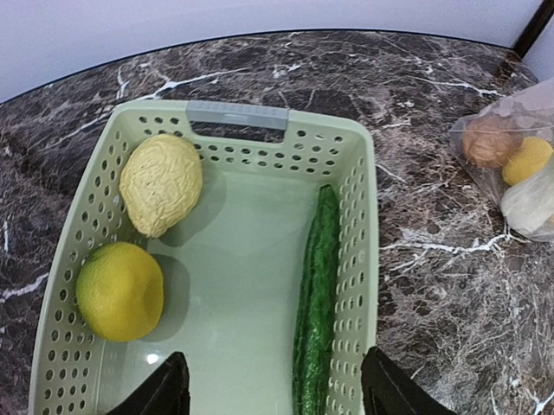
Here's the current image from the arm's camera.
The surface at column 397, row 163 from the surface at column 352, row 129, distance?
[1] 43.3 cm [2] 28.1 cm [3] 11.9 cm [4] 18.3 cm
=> 3
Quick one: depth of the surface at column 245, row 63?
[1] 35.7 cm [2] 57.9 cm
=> 1
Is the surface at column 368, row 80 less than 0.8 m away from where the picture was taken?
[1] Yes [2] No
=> 1
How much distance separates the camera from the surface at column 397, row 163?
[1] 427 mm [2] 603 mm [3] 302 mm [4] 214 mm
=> 3
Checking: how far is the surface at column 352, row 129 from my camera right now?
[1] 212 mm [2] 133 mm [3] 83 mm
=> 1
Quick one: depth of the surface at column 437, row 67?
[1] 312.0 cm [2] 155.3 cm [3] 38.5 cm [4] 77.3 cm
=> 3
